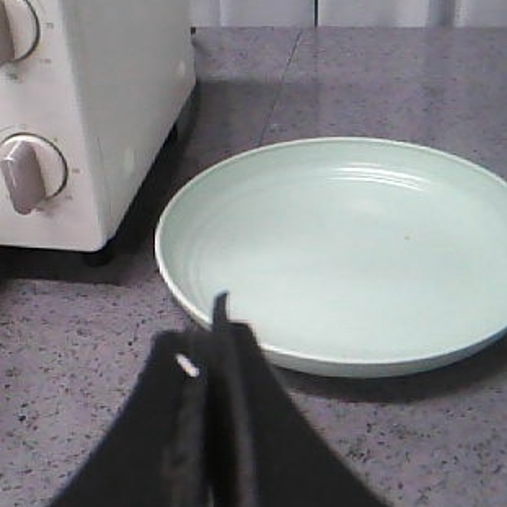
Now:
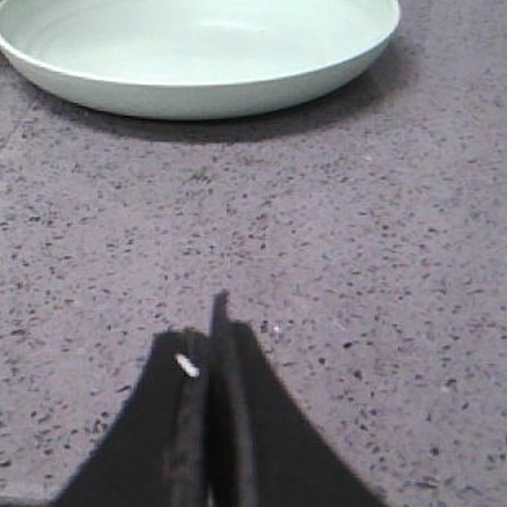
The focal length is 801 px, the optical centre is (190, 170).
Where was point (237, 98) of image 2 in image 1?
[391, 371]
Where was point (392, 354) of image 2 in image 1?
out of view
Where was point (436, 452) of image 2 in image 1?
out of view
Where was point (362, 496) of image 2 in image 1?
on the gripper
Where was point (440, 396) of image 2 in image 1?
out of view
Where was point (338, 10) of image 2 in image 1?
[484, 219]
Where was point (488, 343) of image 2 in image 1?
out of view
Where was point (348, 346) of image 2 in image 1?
out of view
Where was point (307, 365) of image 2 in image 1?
out of view
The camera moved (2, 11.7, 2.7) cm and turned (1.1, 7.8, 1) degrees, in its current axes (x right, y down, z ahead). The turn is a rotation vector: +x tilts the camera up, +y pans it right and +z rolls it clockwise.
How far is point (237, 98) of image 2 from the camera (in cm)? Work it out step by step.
Match in image 1: (391, 371)
Lens distortion: small
Corrected for the turn = (391, 371) rotated by (-1.1, -7.8, -1) degrees = (282, 380)
Shift in y = 380 − 98 = 282 px
Pixels from centre = 380 − 170 = 210 px
Depth = (focal length × move down − pixels from centre × move ahead) / shift = (801 × 11.7 − 210 × 2.7) / 282 = (9371.7 − 567) / 282 = 8804.7 / 282 = 31.2 cm
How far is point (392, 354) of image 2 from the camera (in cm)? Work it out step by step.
Match in image 1: out of view, so can't triangulate
Estimated depth ≈ 21.8 cm
